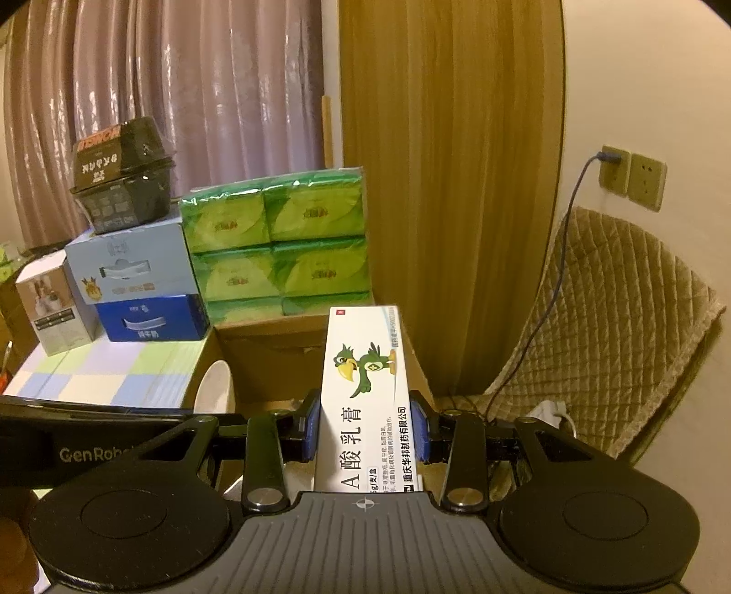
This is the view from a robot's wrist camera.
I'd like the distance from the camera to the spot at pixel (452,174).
~65.4 cm
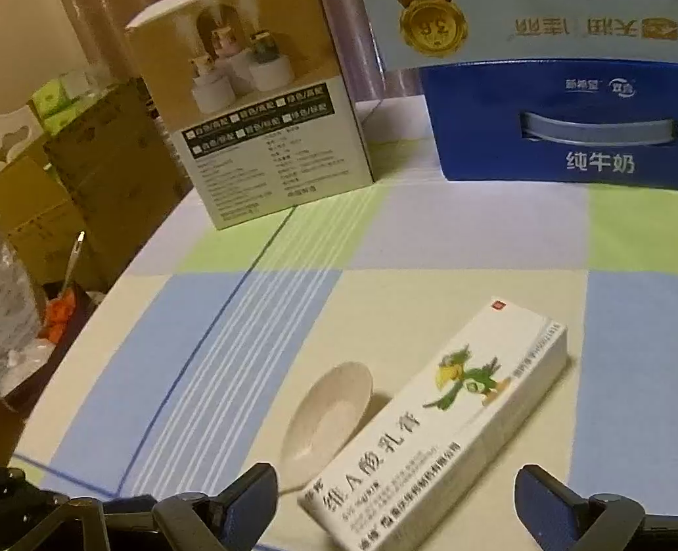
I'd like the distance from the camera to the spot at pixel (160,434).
~25.3 cm
